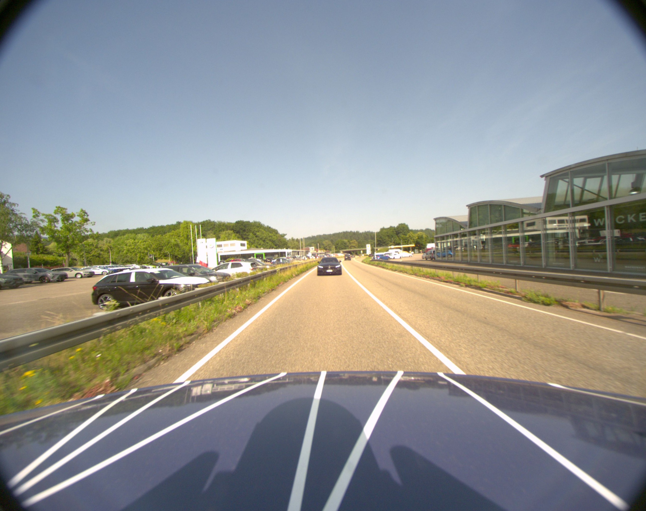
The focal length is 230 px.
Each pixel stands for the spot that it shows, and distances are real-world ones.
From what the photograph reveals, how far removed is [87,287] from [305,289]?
62.7ft

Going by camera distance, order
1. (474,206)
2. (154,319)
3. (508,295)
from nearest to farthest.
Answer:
(154,319) → (508,295) → (474,206)

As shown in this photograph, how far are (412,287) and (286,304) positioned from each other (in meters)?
6.24

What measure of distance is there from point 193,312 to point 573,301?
36.4ft

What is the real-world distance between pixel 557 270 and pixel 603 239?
9.79 feet

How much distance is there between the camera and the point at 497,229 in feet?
83.9

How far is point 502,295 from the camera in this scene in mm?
7987

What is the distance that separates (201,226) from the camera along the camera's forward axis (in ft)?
132

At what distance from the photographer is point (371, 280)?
1420 centimetres

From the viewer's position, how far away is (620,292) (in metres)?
5.00

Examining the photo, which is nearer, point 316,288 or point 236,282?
point 236,282

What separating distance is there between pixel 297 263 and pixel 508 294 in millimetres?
18386

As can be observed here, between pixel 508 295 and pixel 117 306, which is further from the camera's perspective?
pixel 117 306

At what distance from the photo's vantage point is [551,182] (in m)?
15.5

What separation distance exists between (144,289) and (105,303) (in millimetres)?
1773

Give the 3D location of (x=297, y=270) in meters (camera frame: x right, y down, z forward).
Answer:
(-2.34, 1.06, 19.83)

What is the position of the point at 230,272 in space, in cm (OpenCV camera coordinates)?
(-678, 106, 1632)

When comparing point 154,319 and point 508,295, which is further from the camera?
point 508,295

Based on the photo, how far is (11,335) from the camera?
637 cm

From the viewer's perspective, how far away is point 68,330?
668 centimetres

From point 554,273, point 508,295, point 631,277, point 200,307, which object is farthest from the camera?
point 554,273

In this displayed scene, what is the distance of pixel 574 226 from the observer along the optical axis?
14009mm

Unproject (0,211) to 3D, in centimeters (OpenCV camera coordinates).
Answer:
(-3429, -487, 2405)
